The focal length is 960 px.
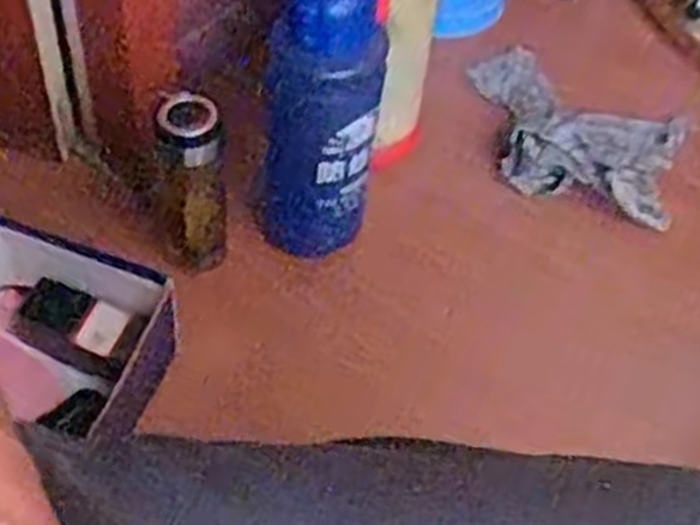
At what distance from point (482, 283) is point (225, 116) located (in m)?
0.314

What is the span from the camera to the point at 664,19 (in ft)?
3.875

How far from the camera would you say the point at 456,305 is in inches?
39.48

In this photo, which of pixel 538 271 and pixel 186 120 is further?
pixel 538 271

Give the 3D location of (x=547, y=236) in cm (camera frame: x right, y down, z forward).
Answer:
(19.9, -2.5, 103.7)

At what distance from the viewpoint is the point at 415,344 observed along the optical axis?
0.995 meters

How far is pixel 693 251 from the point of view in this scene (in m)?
1.036

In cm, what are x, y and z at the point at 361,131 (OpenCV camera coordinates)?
(0.7, -11.4, 86.5)

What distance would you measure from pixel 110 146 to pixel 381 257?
0.301 metres

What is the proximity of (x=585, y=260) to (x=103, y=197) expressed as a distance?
1.663 feet

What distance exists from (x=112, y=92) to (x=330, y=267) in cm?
28.0

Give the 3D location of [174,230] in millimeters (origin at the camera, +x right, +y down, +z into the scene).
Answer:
(-186, -33, 1004)

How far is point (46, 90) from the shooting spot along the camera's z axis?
0.956m

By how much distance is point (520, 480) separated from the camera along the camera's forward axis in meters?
0.351

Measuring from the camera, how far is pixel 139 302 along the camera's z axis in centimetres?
84.8

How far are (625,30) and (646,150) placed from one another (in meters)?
0.170

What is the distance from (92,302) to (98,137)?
20.6 centimetres

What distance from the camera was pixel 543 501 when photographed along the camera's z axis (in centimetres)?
34.0

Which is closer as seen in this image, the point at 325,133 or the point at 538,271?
the point at 325,133

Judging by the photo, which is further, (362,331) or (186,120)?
(362,331)

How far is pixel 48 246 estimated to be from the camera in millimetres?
845
